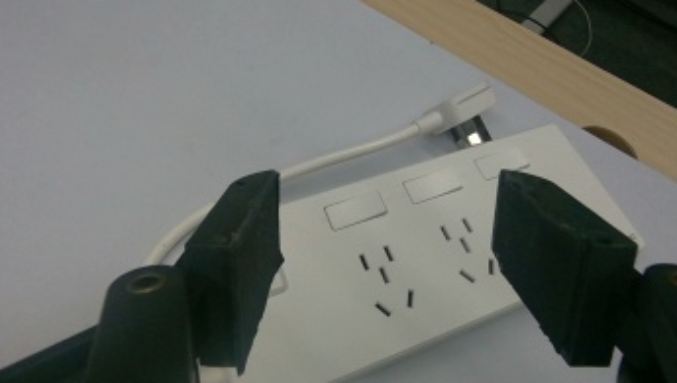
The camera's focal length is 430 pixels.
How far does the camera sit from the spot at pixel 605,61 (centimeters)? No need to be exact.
122 centimeters.
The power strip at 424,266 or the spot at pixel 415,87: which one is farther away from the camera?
The spot at pixel 415,87 sits farther back.
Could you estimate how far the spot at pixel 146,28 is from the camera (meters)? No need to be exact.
0.30 meters.
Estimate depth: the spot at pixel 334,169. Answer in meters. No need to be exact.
Close to 0.25 meters.
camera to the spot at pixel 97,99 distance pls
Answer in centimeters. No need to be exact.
27 centimeters, roughly.
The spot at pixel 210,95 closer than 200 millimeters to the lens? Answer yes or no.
no
